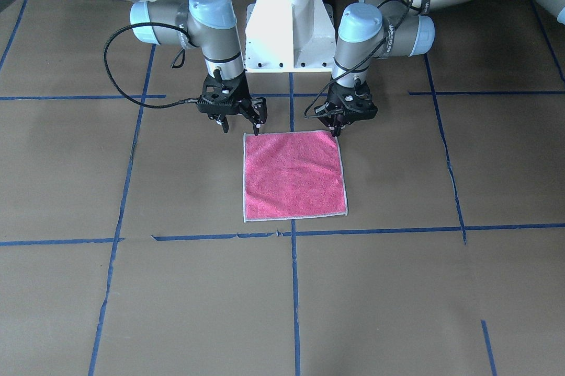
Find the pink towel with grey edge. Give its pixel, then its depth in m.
(295, 175), 0.890 m
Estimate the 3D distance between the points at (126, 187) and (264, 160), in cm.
33.3
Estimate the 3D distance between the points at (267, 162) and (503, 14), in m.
0.924
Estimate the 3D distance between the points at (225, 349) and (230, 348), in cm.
1.1
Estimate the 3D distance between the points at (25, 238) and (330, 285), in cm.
68.9
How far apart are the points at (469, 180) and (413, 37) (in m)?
0.396
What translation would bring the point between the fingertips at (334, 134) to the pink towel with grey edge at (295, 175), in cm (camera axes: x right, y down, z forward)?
-9.8, 10.9, -5.2
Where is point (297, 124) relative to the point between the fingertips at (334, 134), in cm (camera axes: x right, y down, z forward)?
-9.7, -3.1, 1.8
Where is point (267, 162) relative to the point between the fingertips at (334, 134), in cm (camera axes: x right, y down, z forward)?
-17.1, 7.5, -3.9
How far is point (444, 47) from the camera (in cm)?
109.3
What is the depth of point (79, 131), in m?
0.922
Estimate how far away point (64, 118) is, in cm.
93.6
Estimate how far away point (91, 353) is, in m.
0.717
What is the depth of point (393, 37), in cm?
69.5
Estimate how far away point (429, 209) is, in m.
0.877
